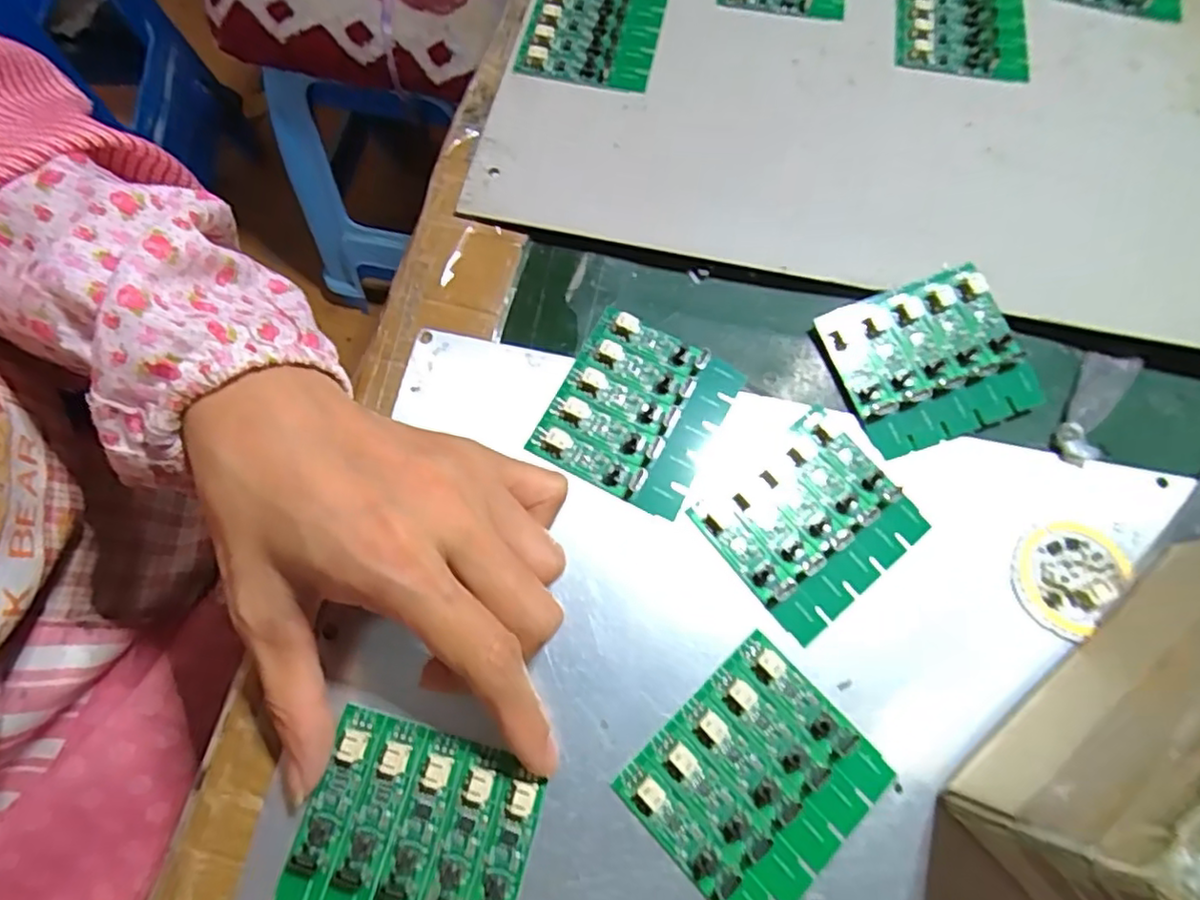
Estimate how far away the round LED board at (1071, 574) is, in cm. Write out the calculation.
Edges: (1019, 539), (1108, 608)
True span ≈ 4.0 cm
Span in pixels = √((1108 - 1019)² + (608 - 539)²) = 113 px
Focal length ≈ 660 px
Distance from the camera = focal length × true span / span in pixels = 660 × 4.0 / 113 = 23.4 cm
